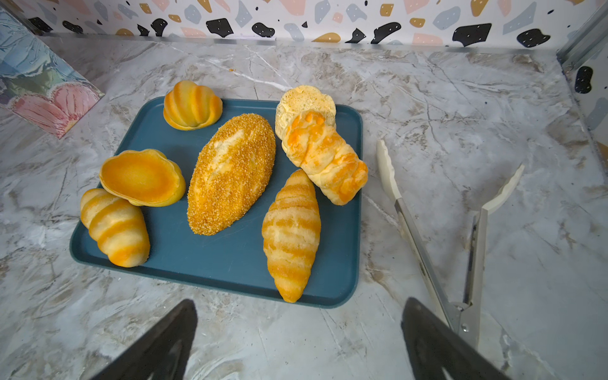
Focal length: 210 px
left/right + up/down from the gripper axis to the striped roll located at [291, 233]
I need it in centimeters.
You'd move 0.6 cm left and 5.3 cm down.
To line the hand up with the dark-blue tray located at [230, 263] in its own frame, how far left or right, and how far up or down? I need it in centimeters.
Go 8.2 cm left and 10.9 cm down.
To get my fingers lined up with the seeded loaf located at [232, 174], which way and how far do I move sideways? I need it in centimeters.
Best guess: 7.4 cm left.
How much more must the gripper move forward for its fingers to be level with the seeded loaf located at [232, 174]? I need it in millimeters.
About 165 mm, forward only.
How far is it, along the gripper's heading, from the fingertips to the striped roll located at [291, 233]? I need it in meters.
Close to 0.118 m.
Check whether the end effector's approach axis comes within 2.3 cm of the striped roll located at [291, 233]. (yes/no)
No.
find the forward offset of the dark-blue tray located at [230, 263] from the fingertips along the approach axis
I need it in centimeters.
13.6 cm along the approach axis.
